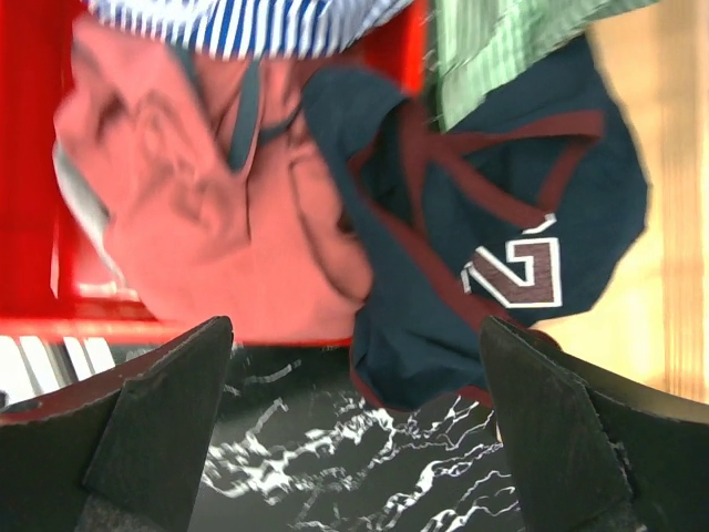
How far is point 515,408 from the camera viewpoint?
11.6cm

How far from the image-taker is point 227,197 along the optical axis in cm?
28.9

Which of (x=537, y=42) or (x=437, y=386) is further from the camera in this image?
(x=537, y=42)

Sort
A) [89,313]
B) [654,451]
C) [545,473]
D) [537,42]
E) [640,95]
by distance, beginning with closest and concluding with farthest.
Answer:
[654,451]
[545,473]
[89,313]
[537,42]
[640,95]

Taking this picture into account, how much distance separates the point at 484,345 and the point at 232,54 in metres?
0.25

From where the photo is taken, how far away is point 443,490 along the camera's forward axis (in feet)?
1.45

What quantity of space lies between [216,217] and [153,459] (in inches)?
8.40

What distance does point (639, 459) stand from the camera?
0.213ft

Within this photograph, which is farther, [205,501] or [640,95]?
[640,95]

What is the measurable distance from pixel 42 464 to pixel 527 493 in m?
0.10

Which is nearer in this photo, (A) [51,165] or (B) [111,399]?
(B) [111,399]

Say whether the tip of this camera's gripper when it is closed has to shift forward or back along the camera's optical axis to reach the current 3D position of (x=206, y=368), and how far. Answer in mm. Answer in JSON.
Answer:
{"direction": "back", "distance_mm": 24}

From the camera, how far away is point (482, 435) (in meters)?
0.45

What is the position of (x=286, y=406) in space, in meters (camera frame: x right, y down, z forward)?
(-0.067, 0.125, 0.399)

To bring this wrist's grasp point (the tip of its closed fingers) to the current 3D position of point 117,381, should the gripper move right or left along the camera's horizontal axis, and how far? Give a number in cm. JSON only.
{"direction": "left", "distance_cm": 4.8}

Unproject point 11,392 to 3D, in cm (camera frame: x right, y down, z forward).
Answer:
(-27.7, 9.7, 34.2)

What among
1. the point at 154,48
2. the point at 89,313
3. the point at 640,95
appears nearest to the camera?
the point at 154,48

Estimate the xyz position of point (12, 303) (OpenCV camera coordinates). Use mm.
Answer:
(-233, 22, 289)

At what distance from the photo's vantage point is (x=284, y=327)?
285 millimetres

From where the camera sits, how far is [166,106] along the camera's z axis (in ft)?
0.80

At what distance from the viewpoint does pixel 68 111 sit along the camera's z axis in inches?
11.72

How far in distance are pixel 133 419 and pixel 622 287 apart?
0.52 metres

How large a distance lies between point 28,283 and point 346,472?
311mm

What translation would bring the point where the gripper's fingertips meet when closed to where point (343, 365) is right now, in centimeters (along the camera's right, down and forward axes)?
(-1.2, 7.0, 26.2)

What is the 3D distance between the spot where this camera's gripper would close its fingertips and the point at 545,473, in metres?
0.07

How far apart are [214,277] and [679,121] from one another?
1.655 feet

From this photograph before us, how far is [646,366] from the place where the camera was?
0.49 m
